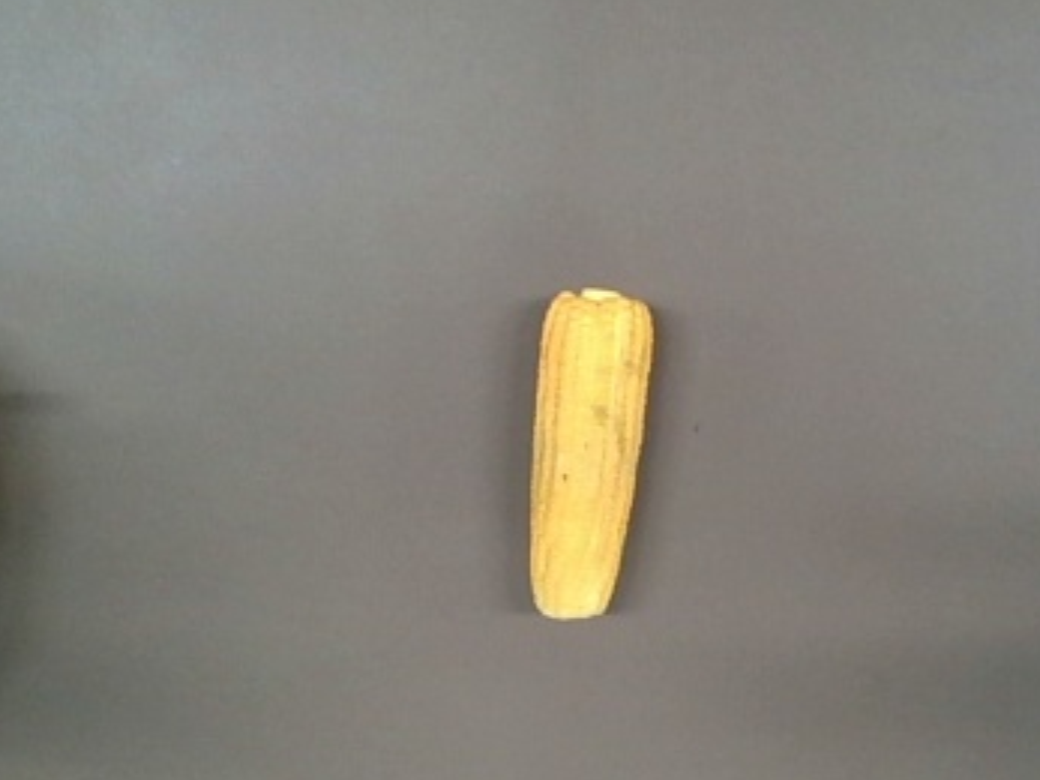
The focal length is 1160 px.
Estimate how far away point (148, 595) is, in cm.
58.5
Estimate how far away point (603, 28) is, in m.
0.534
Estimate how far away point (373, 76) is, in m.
0.539
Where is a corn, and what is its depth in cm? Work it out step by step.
Location: (594, 454)
Endpoints: (572, 620), (602, 289)
Size in the image = sqrt((602 - 572)^2 + (620 - 289)^2) = 332 px
Real size: about 15.6 cm
Depth = focal length * real size / size in the image = 1160 * 15.6 / 332 = 54.5 cm
